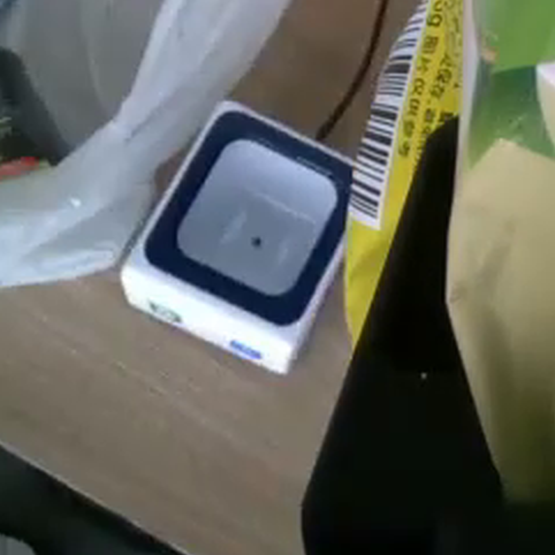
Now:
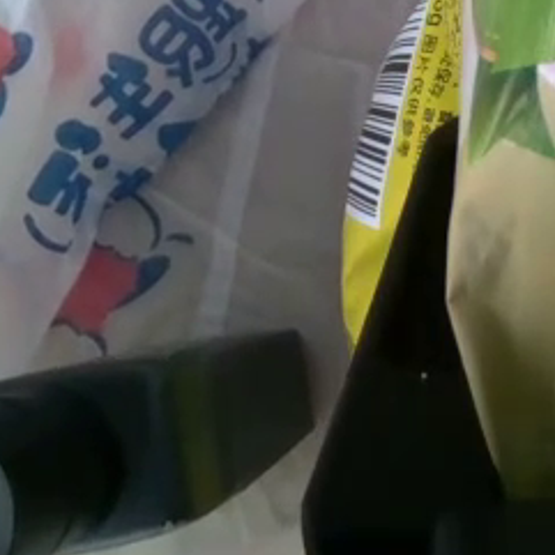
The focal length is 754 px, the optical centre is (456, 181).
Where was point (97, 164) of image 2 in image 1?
out of view
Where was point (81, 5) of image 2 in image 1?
out of view
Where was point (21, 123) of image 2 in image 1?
out of view
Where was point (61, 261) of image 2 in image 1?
out of view
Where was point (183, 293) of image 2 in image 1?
out of view
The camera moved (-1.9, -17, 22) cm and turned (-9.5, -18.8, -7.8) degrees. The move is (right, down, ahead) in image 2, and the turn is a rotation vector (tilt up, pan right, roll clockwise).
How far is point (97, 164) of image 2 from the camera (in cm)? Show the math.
Match in image 1: out of view, so can't triangulate
Depth ≈ 23.2 cm
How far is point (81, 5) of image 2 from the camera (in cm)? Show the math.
Match in image 1: out of view, so can't triangulate
Depth ≈ 20.6 cm
